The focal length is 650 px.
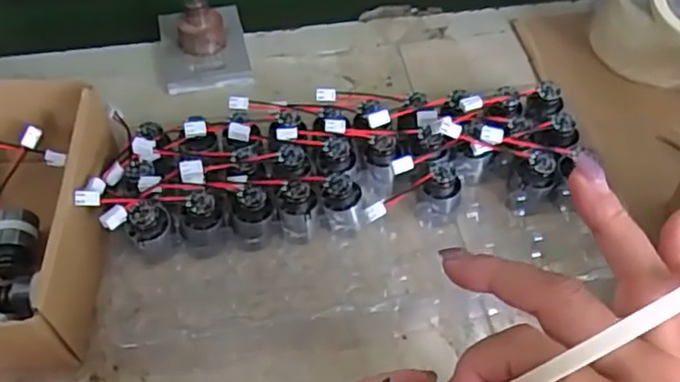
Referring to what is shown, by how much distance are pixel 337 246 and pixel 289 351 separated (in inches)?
3.12

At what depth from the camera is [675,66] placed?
52.7cm

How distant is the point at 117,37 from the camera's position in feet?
3.693

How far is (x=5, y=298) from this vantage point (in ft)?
1.274

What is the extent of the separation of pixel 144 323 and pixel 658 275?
29.3 centimetres

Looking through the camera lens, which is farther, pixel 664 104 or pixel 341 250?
pixel 664 104

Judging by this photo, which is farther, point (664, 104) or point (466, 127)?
point (664, 104)

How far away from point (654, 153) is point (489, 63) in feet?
0.499

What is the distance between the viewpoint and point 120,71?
1.766 feet

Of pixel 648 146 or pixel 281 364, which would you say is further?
pixel 648 146

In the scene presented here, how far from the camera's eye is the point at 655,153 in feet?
1.604

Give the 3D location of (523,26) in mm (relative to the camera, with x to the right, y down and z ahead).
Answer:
(168, -150, 591)

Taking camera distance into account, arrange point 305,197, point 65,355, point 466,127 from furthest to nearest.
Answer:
1. point 466,127
2. point 305,197
3. point 65,355

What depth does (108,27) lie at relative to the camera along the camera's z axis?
3.643 ft

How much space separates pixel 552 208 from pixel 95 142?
1.028 feet

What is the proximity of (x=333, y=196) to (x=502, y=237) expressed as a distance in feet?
0.387

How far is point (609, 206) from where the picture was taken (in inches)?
9.22

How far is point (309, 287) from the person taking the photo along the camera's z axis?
417 mm

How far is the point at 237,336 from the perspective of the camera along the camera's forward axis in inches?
15.60

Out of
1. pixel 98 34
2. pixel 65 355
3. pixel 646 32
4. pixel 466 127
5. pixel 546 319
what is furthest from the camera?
pixel 98 34

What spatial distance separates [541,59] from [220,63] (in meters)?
0.274

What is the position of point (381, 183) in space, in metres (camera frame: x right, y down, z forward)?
(0.029, -0.005, 0.452)

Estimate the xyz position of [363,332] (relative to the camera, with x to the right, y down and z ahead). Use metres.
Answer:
(0.015, 0.088, 0.400)
